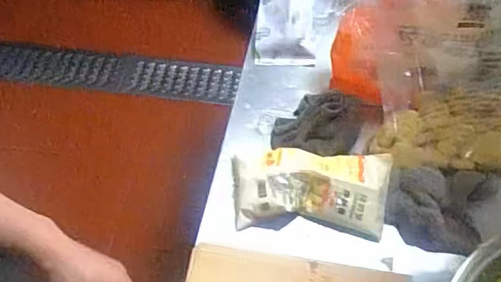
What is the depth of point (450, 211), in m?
0.74
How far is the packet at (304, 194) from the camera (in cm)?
78.9
